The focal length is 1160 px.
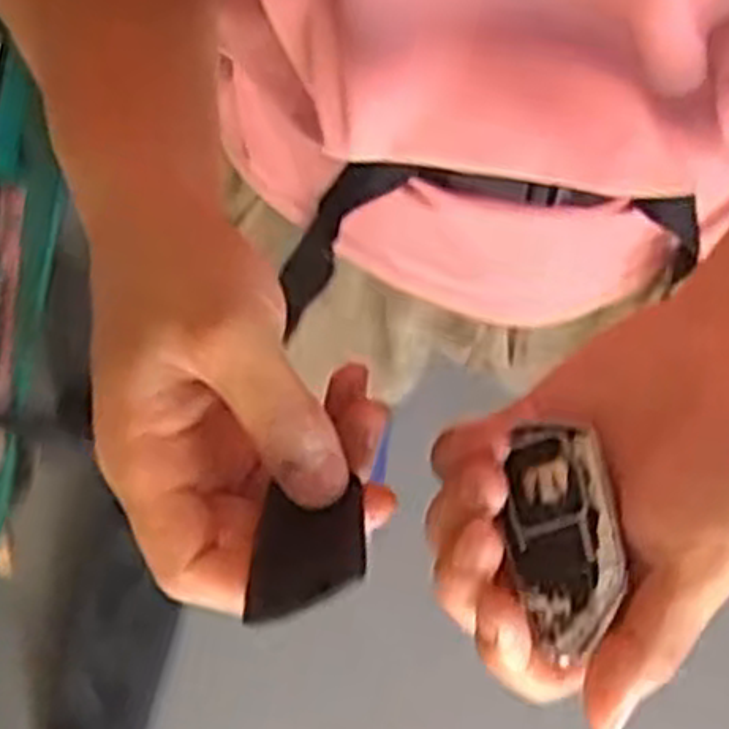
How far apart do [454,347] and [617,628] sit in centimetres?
38.7

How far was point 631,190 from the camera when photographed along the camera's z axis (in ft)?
1.575

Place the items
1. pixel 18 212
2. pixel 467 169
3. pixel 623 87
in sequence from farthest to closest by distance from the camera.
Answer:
pixel 18 212, pixel 467 169, pixel 623 87

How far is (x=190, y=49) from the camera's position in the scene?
1.476ft

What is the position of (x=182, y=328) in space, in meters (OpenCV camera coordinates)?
(-0.052, -0.010, 0.334)

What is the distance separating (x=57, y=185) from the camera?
1.508m

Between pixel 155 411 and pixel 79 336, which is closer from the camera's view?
pixel 155 411

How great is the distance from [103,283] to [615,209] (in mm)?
265

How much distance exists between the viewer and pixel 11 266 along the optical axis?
137.8cm

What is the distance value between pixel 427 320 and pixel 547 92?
0.906 feet

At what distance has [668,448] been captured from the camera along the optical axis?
34.4 centimetres

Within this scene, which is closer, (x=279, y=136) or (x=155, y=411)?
(x=155, y=411)

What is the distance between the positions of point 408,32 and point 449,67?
0.078 ft

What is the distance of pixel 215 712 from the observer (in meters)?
1.560

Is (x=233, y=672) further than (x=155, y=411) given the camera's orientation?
Yes

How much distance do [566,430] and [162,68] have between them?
20.5 cm

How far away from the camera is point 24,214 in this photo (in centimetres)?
145.9

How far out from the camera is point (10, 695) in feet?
4.868

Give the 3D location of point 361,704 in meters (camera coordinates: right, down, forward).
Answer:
(-0.004, 0.458, 1.569)

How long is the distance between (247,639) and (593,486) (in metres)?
1.283

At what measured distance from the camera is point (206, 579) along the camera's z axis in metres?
0.332

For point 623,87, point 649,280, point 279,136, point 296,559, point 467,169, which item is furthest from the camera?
point 649,280

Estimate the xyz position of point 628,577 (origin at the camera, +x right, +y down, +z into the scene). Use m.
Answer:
(0.078, 0.063, 0.341)
